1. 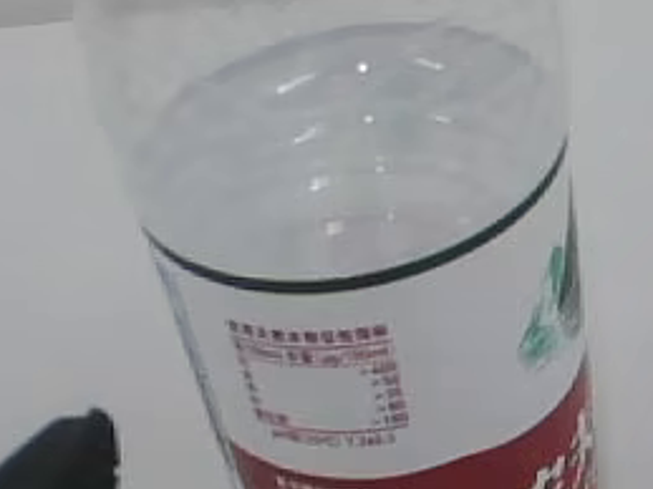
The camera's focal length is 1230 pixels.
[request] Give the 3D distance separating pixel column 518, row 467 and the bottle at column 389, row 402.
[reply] It's about 2.8cm.
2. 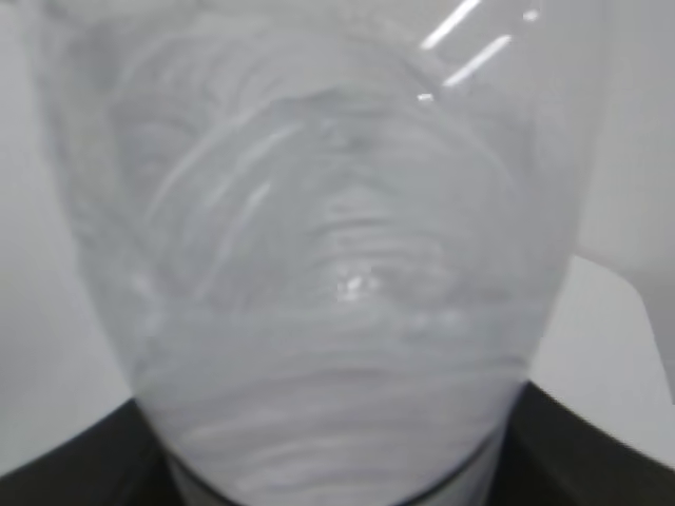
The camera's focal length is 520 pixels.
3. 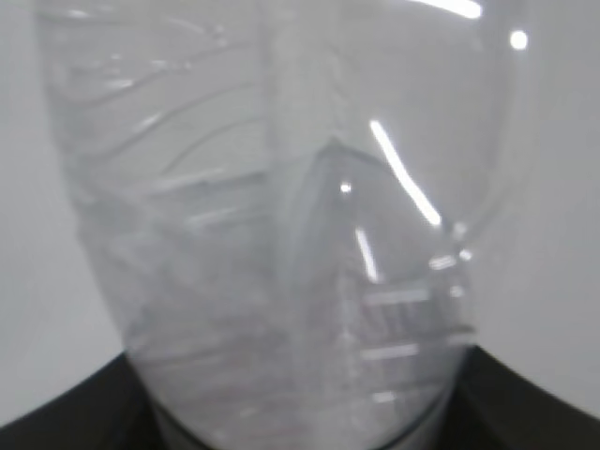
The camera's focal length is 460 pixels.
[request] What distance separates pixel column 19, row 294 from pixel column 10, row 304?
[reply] Around 0.5cm.
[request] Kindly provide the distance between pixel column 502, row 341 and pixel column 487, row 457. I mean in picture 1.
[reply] That's roughly 2.1cm.
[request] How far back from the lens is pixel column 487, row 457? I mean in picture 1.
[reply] 18.0cm.
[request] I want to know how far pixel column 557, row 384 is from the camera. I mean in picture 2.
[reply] Roughly 37.3cm.
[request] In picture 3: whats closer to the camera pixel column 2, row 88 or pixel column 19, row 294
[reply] Going with pixel column 19, row 294.
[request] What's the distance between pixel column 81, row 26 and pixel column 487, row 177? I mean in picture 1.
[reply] Roughly 36.9cm in a straight line.
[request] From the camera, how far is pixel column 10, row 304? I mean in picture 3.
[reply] Roughly 20.7cm from the viewpoint.
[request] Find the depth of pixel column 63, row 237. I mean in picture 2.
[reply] Estimated at 32.0cm.
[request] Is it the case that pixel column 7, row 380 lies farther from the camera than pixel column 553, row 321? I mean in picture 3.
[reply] nope
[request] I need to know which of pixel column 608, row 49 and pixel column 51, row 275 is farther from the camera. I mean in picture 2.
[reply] Pixel column 608, row 49 sits farther back.
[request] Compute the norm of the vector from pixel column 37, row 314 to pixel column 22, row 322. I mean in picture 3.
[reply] About 0.7cm apart.
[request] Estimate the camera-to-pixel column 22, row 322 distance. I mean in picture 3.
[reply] Roughly 20.5cm from the viewpoint.
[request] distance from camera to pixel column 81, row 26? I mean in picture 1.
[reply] About 49.9cm from the camera.
